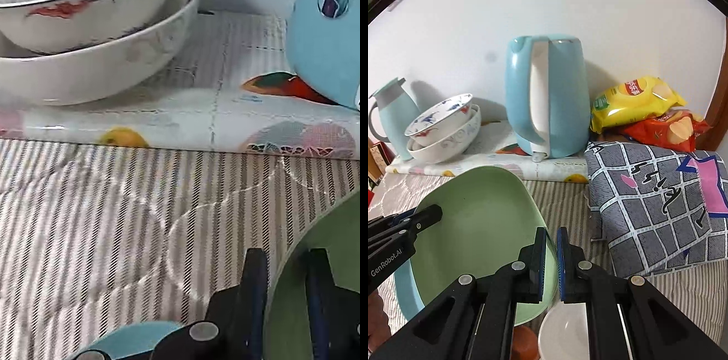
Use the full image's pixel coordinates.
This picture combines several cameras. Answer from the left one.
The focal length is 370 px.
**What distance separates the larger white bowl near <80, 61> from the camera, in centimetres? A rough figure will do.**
Its depth is about 21 cm.

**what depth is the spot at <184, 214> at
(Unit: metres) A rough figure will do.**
I'd say 0.24 m.

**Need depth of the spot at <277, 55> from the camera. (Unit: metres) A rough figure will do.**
Close to 0.32 m.

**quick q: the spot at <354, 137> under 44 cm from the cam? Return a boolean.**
True

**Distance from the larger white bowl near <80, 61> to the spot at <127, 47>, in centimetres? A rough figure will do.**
roughly 3 cm

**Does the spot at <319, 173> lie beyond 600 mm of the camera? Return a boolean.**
False

